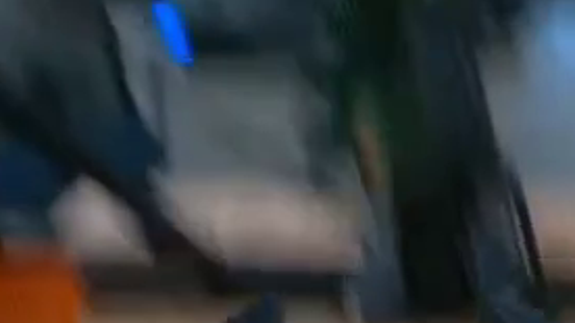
Prompt: Range to point x=430, y=126? Answer in cm. Answer in JSON.
Response: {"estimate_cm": 42.5}

Prompt: Checking: how far is point x=373, y=263 from my camera right now? Answer in cm. Answer in JSON.
Response: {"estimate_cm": 49.8}

Prompt: Please tell me the depth of point x=515, y=263 as seen from the camera. Answer in cm. Answer in JSON.
Response: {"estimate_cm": 47.6}

Prompt: In this picture, how far from the camera is point x=94, y=288? Answer in cm. Answer in JSON.
Response: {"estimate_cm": 53.5}

Prompt: Hey, which is nearer the camera, point x=32, y=94 or point x=67, y=234? Answer in JSON.
Response: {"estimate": "point x=32, y=94"}

Prompt: What's the range from the camera to point x=417, y=249? Answer in cm. Answer in JSON.
Response: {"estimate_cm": 46.1}

Prompt: Work out how far point x=373, y=263 is from point x=430, y=126. Answer in cm. Answer in JSON.
Response: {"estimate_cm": 12.5}

